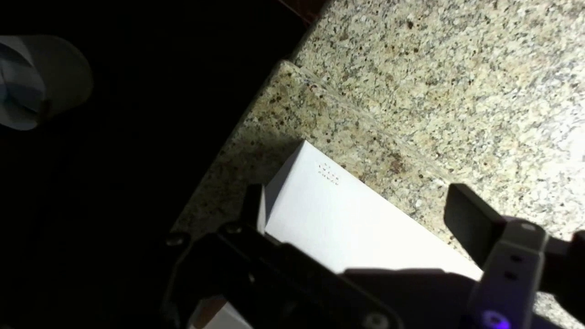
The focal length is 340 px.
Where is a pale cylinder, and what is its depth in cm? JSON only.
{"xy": [66, 80], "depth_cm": 147.2}
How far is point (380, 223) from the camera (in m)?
0.461
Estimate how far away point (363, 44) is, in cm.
57.3
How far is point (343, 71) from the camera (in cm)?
59.6
